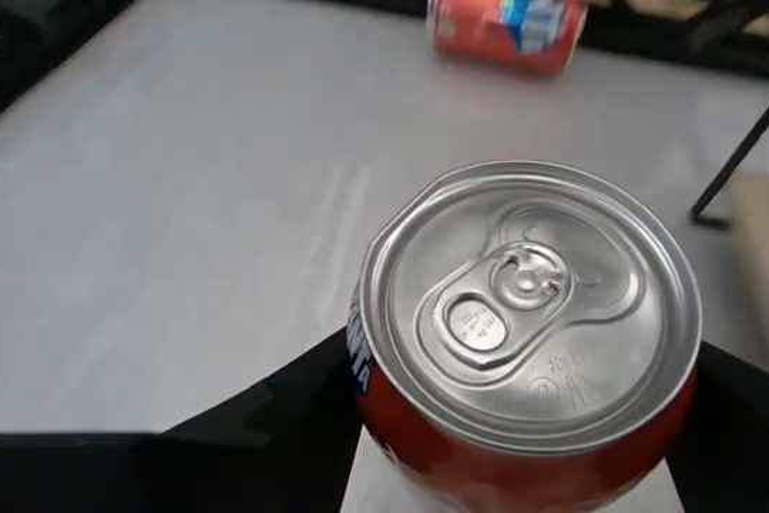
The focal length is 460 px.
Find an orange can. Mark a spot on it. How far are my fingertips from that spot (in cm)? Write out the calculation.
Where the fingertips would meet: at (494, 341), depth ≈ 11.0 cm
Orange can: at (519, 33), depth ≈ 36.2 cm
Ahead = object depth - fingertip depth = 36.2 - 11.0 = 25.2 cm
Right of the fingertips ≈ 4.3 cm
Down from the fingertips ≈ -19.9 cm
Total distance = √(ahead² + right² + down²) = √(25.2² + 4.3² + (-19.9)²) = 32.4 cm
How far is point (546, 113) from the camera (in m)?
0.372
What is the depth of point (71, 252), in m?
0.243
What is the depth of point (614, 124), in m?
0.374
